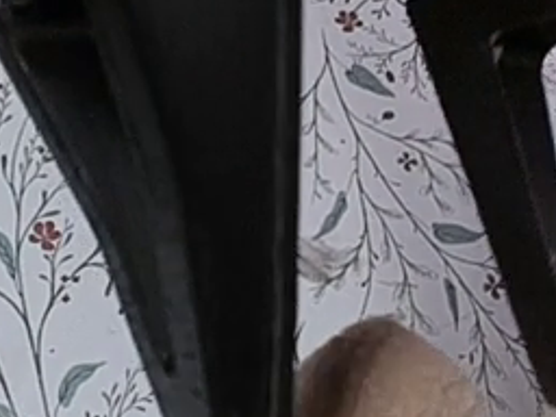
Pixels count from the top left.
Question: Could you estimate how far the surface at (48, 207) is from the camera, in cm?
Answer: 36.4 centimetres

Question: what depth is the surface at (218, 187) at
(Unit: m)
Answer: 0.058 metres

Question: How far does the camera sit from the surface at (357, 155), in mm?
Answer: 418 millimetres

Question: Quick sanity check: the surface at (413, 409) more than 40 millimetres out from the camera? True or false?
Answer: true

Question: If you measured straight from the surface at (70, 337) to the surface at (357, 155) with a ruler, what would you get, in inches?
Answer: 7.4 inches

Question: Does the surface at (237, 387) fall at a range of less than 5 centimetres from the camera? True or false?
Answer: false

